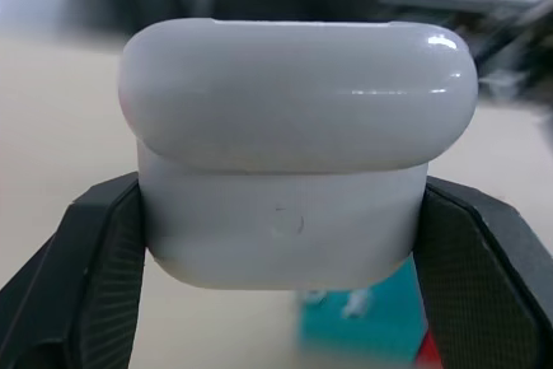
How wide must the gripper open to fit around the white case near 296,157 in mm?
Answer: Around 50 millimetres
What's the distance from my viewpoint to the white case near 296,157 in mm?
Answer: Around 78 millimetres
